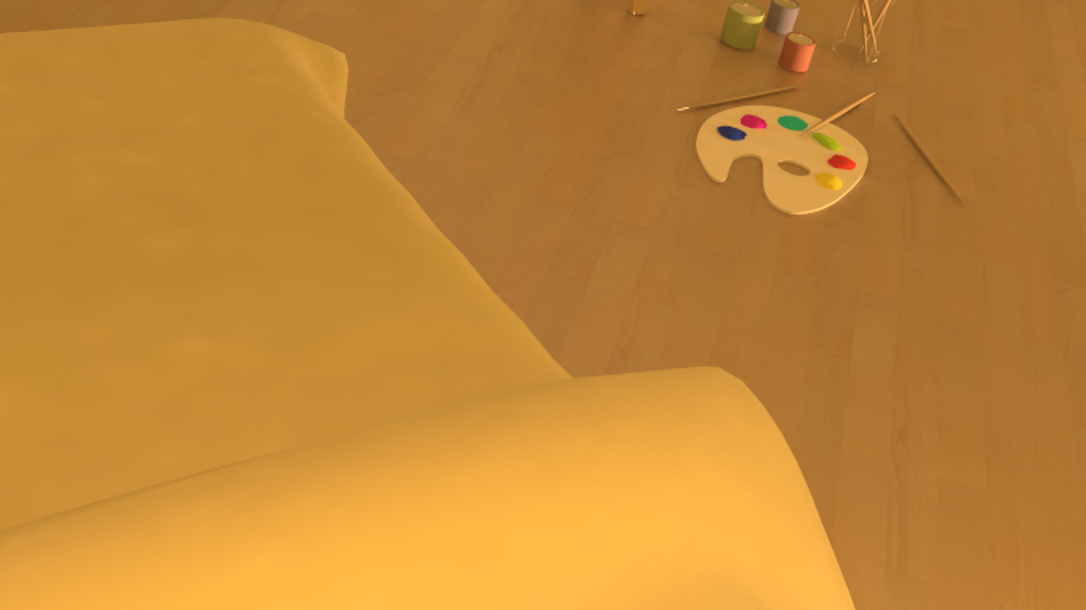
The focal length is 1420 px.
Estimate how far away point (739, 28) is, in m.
2.793
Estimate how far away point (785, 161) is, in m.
2.482
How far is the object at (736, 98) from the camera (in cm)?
263.5
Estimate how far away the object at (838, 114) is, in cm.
266.8
